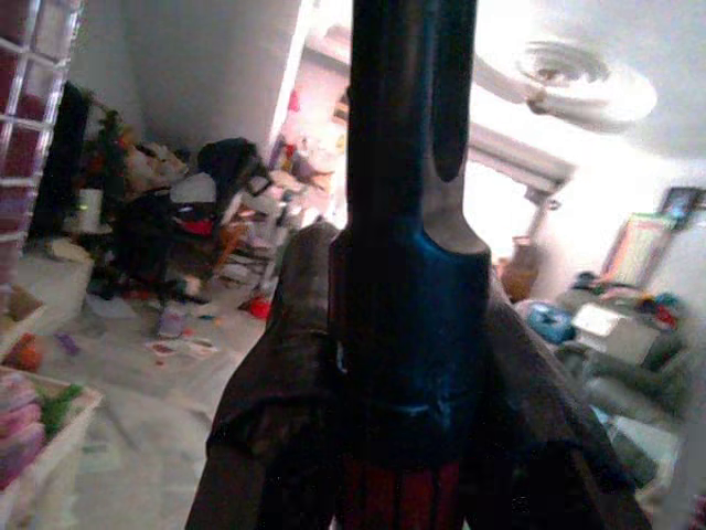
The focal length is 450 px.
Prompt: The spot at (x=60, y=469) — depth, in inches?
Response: Maybe 36.5 in.

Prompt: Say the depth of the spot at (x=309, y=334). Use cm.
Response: It's 6.5 cm away.

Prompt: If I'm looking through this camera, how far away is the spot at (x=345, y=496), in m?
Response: The camera is 0.065 m from the spot at (x=345, y=496).

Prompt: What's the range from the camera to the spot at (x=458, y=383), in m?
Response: 0.060 m or so.

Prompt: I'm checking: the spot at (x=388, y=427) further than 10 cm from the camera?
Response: no

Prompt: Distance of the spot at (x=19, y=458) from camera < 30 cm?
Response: no

